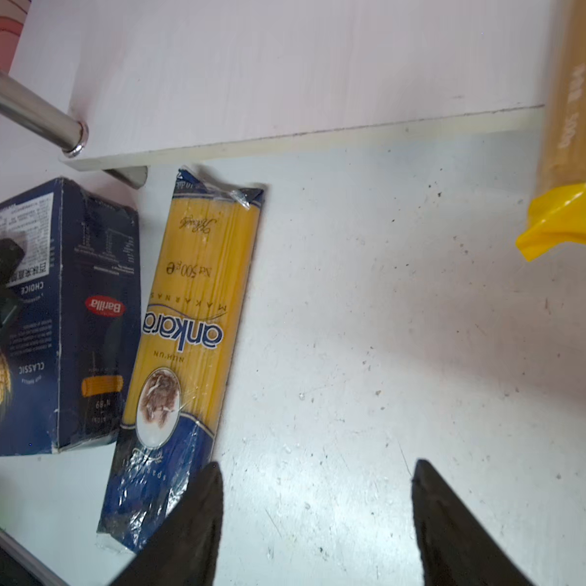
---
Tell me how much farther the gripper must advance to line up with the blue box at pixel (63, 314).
about 5.8 inches
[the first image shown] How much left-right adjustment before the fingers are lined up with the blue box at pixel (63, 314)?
7.4 inches to the left
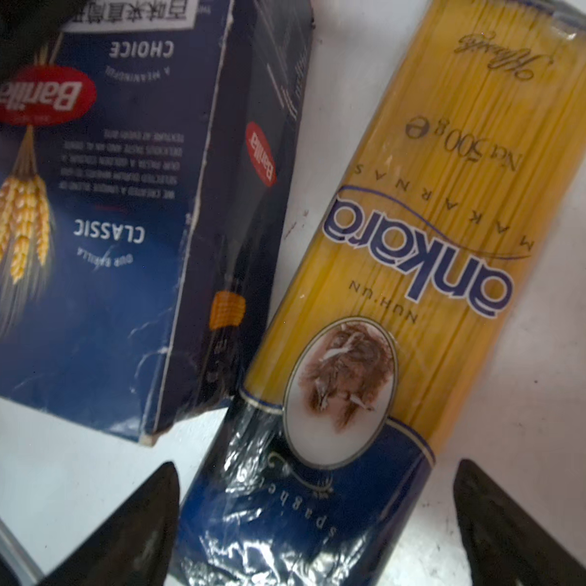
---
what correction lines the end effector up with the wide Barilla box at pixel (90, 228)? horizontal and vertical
3.0 inches to the left and 2.2 inches up
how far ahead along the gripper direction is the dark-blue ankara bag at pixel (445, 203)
about 2.6 inches
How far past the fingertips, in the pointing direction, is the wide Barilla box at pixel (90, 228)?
about 1.7 inches
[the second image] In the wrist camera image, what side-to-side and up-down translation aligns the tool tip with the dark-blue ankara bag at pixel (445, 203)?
2.0 inches to the right and 2.3 inches up
